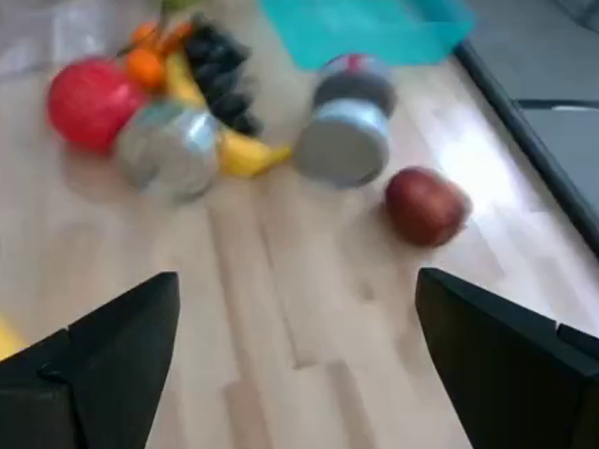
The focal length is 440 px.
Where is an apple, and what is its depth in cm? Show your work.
Pixel: (424, 205)
Edges: (393, 176), (454, 237)
Apparent size = √((454 - 393)² + (237 - 176)²) = 86 px
Actual size ≈ 7.6 cm
Depth = focal length · actual size / apparent size = 440 · 7.6 / 86 = 38.9 cm
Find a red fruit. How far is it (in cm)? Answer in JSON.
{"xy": [93, 103], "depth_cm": 35.5}
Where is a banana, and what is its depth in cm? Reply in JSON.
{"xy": [241, 151], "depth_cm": 41.3}
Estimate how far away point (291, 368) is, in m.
0.34
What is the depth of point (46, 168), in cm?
39.3
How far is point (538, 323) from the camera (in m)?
0.07
